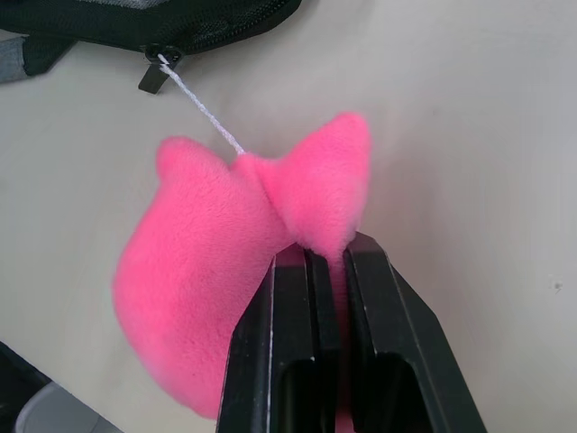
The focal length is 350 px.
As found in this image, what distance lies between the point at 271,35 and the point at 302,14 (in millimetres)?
16

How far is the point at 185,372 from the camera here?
0.286ft

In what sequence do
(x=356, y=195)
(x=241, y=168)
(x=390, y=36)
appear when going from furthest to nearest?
(x=390, y=36) → (x=241, y=168) → (x=356, y=195)

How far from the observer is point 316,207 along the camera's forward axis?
0.262 feet

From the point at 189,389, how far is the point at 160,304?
2.2cm

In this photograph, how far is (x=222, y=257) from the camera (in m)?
0.095

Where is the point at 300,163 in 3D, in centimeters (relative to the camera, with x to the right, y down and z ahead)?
(0.3, -1.3, 9.1)

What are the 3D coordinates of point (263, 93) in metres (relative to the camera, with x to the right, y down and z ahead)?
(-0.012, -0.054, 0.157)

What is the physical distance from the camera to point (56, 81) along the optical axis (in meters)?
0.198

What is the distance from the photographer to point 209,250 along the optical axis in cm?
9.6

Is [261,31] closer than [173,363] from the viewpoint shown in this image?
No

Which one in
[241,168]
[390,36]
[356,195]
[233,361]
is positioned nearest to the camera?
[233,361]

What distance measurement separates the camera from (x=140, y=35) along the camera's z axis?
152 millimetres

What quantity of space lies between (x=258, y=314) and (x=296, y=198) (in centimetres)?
3.2

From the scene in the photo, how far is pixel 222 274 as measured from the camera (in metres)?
0.094

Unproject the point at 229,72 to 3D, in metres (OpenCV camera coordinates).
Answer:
(-0.028, -0.067, 0.164)

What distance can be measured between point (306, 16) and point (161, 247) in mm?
120

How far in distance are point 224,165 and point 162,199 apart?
0.069 ft

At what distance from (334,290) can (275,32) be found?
0.433 feet

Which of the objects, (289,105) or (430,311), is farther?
(289,105)

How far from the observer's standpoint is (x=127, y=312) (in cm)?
9.5

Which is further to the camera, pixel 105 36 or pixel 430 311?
pixel 105 36

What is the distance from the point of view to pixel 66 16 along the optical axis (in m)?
0.167
